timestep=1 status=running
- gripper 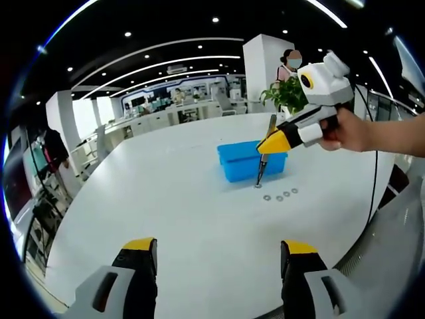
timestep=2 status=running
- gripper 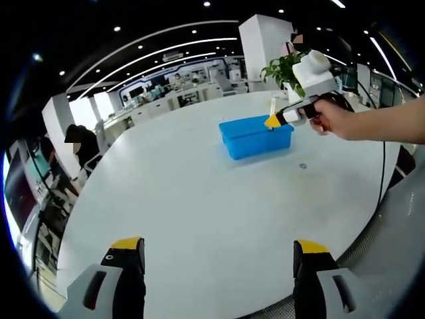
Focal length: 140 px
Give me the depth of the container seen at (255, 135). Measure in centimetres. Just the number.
28.8
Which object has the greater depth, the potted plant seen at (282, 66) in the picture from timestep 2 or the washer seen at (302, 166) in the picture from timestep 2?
potted plant
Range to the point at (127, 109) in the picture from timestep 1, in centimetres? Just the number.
400.1
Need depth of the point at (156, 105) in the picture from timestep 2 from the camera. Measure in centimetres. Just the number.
209.8
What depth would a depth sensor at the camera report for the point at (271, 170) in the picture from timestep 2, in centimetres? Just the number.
27.4
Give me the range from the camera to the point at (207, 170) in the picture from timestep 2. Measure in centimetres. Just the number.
31.0
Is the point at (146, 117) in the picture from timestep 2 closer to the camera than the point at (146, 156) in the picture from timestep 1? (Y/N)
N
